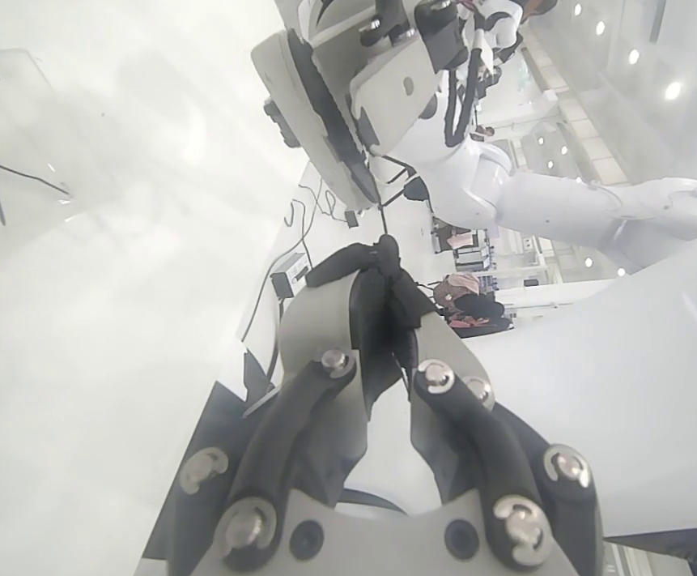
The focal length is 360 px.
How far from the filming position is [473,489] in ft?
0.225

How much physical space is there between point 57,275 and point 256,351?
1297 millimetres

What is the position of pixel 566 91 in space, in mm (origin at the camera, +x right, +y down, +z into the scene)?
(3420, -3062, 5174)

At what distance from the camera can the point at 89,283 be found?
301 millimetres

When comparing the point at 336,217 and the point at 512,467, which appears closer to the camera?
the point at 512,467

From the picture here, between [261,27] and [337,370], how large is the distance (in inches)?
25.69

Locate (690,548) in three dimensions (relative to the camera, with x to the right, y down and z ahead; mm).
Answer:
(270, 205, 255)

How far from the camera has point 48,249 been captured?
28.0 cm

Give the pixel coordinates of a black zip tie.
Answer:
(384,227)

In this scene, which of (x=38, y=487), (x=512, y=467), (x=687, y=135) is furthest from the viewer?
(x=687, y=135)

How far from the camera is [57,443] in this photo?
0.272m

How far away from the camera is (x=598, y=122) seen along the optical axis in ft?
15.935

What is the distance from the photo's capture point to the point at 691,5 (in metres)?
3.522

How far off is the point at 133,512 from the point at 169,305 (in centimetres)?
17.0

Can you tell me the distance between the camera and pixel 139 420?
1.069ft

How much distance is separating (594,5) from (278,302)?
21.235 feet

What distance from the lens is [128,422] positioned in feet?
1.041

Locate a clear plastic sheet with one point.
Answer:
[48,100]
